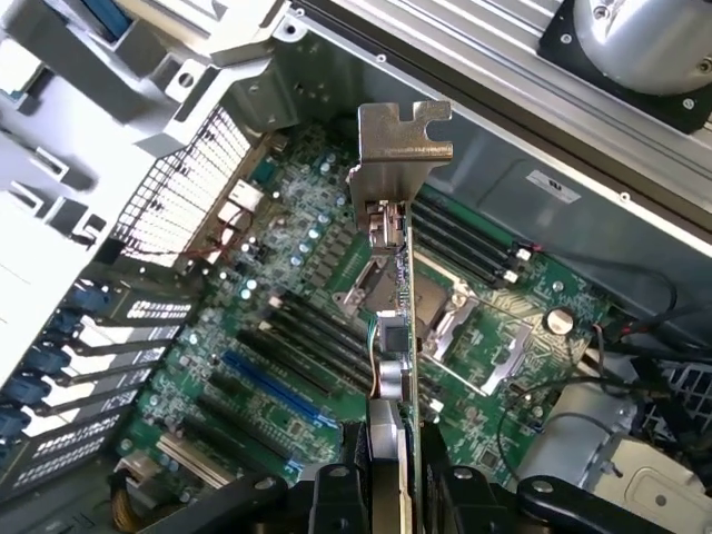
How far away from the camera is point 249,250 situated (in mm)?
366

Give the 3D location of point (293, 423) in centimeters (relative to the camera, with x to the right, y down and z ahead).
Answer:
(-5.0, 12.1, 35.1)

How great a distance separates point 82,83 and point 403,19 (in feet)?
0.92

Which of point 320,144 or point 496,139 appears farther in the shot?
point 320,144

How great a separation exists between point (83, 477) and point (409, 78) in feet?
1.16

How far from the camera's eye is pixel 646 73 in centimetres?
36.4

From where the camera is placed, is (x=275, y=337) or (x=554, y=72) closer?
(x=275, y=337)

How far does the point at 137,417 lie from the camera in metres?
0.36

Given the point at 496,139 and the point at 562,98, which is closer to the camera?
the point at 496,139

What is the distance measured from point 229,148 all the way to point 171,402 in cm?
20.9

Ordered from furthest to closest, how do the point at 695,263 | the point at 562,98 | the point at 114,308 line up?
1. the point at 562,98
2. the point at 114,308
3. the point at 695,263

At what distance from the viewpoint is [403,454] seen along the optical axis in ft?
0.38

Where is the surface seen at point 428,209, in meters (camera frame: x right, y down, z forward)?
(0.061, -0.052, 0.362)

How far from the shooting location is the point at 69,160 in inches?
15.61

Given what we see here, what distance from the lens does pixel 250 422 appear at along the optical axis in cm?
35.3

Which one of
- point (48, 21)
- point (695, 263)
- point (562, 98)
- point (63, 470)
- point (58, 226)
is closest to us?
point (695, 263)

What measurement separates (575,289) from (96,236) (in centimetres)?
33.8

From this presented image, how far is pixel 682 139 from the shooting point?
1.250 ft

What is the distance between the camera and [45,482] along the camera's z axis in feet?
0.95

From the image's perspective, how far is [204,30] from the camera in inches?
16.24

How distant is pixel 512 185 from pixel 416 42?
0.668 ft

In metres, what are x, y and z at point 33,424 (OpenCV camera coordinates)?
(-0.187, 0.088, 0.251)

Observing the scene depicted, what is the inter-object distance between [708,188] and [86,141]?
55.5cm
